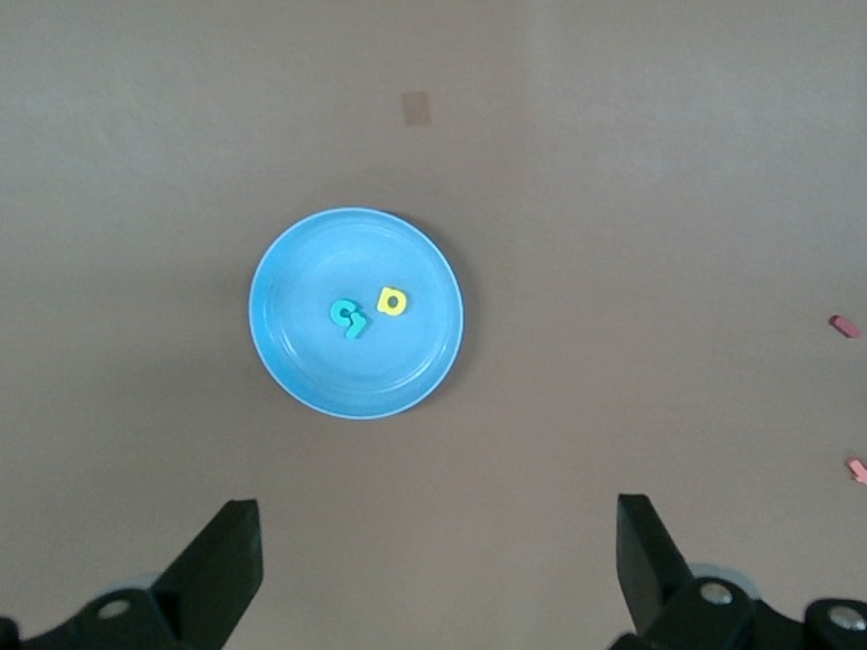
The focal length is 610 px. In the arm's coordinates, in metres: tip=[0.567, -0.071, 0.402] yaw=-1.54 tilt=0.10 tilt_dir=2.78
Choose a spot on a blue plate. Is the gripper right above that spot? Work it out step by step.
Blue plate: pixel (356, 360)
Where the gripper would land: (485, 271)
Gap right in the picture ≈ -0.126 m
Gap up in the picture ≈ -0.083 m
Picture right, in the arm's axes = (cos(yaw), sin(yaw)) = (cos(-1.54), sin(-1.54)) = (0.031, -1.000)
Picture up, in the arm's axes = (-sin(yaw), cos(yaw)) = (1.000, 0.031)
Move = gap right · picture right + gap up · picture up = -0.126 · (0.031, -1.000) + (-0.083) · (1.000, 0.031) = (-0.087, 0.123) m
Target = tip + move = (0.567, -0.071) + (-0.087, 0.123) = (0.480, 0.052) m
Length of the move = √((-0.087)² + 0.123²) = 0.151 m
Lined up (within 0.02 m)? 0.151 ≥ 0.02, so no
